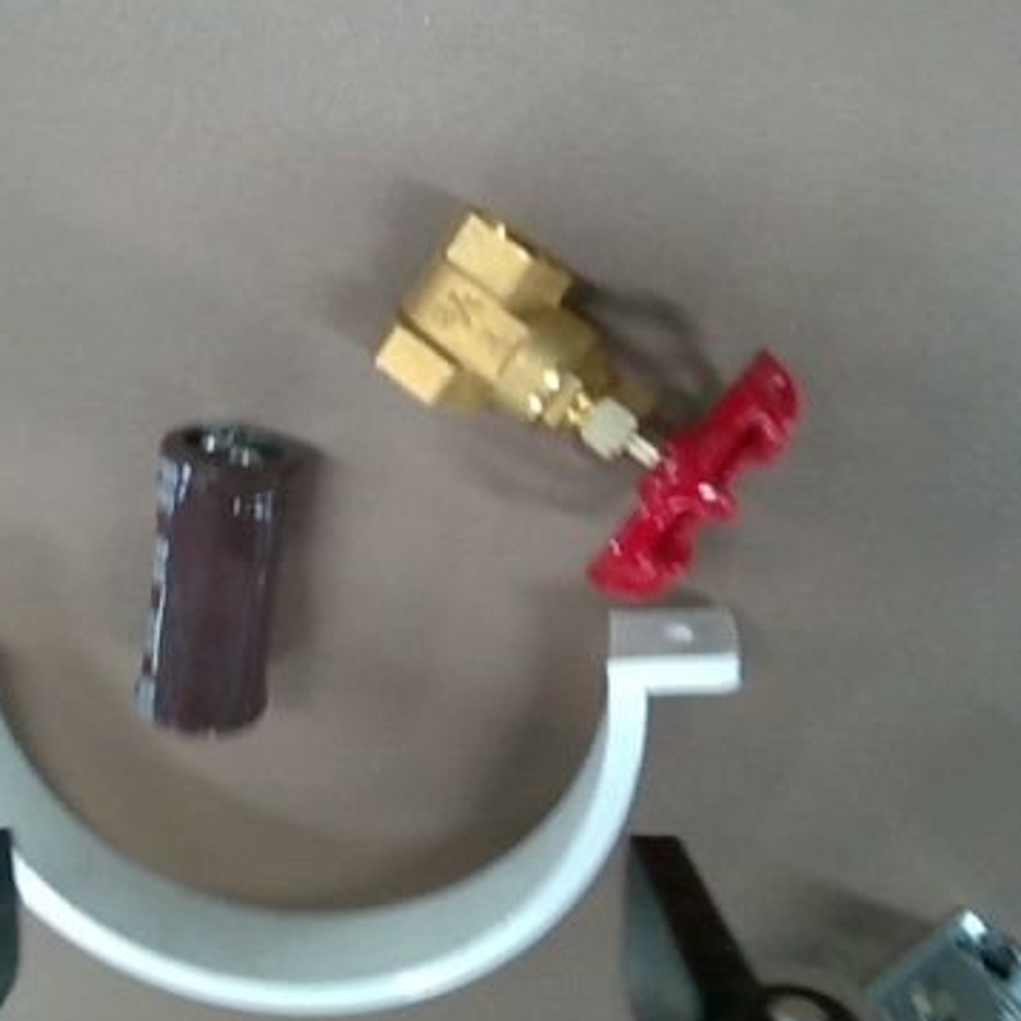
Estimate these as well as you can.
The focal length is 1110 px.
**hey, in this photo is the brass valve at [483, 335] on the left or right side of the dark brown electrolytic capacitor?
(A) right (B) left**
(A) right

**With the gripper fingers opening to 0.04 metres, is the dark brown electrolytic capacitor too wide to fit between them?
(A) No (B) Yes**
(A) No

